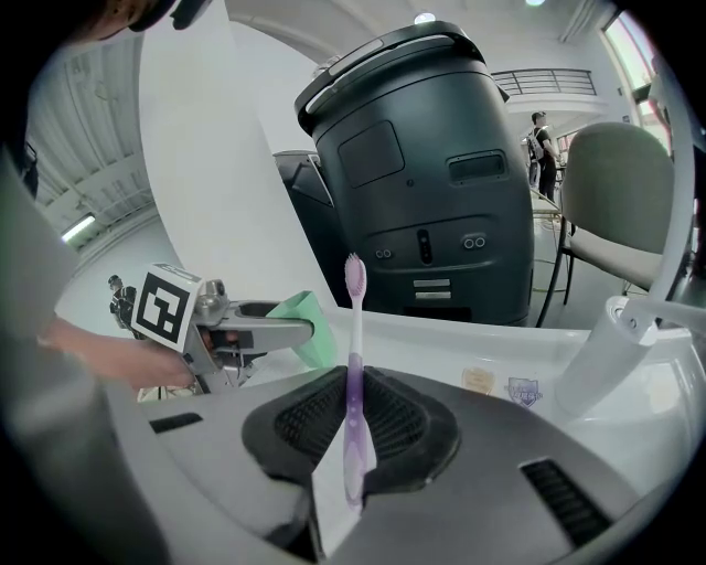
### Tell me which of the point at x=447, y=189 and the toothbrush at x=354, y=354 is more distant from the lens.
point at x=447, y=189

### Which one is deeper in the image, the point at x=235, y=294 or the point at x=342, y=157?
point at x=342, y=157

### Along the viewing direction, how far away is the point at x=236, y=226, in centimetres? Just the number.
24.5

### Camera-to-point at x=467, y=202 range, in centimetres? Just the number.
29.5

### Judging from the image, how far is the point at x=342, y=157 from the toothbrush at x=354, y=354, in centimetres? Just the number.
45.9

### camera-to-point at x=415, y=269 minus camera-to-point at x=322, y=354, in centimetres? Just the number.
23.6

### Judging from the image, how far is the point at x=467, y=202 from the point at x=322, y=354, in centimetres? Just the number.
39.4

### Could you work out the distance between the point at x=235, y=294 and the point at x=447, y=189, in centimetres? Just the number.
45.8

